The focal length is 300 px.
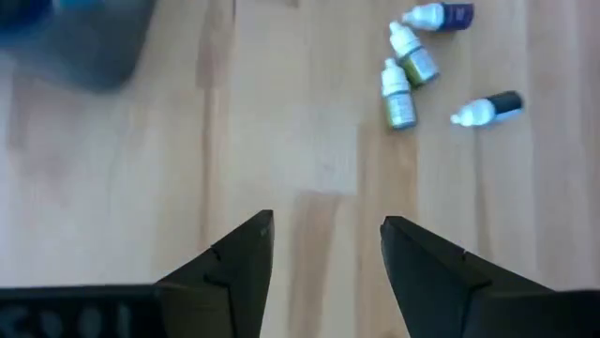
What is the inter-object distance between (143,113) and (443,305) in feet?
0.674

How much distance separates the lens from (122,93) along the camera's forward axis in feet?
0.661

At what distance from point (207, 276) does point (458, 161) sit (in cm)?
22.4

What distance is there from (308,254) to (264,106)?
0.108 metres

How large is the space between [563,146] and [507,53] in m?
0.089

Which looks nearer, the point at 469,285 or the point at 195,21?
the point at 469,285

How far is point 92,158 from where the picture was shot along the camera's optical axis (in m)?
0.194

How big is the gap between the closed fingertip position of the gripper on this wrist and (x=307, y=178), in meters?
0.105

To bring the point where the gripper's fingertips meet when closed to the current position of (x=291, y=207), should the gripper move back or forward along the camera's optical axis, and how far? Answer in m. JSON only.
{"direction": "forward", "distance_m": 0.099}

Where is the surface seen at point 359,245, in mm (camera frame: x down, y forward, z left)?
(52, 213, -40)

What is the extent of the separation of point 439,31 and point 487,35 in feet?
0.148

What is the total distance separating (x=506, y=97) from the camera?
0.693ft

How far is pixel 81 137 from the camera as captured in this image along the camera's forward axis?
194 mm

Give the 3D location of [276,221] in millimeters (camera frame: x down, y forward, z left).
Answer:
(33, 206, 18)

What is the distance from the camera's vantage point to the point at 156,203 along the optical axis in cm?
19.6

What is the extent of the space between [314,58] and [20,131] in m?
0.200

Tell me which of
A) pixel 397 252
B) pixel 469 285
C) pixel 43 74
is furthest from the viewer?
pixel 43 74

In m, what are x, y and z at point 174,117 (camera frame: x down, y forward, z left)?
(-0.037, 0.206, 0.087)

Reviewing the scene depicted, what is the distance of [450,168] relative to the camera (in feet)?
0.760

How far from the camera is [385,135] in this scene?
0.227 m

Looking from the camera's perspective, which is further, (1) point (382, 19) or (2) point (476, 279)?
(1) point (382, 19)

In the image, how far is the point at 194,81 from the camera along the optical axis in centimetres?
21.1

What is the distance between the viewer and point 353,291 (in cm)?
20.8

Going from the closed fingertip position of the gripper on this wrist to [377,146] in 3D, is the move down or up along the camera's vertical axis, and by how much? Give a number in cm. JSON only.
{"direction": "up", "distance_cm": 3.7}

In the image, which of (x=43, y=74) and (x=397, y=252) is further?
(x=43, y=74)

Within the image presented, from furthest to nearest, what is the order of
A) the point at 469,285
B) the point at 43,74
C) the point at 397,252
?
the point at 43,74
the point at 397,252
the point at 469,285

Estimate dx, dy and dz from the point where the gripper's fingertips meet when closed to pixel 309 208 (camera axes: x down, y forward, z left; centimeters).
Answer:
(0.7, 10.1, 0.5)
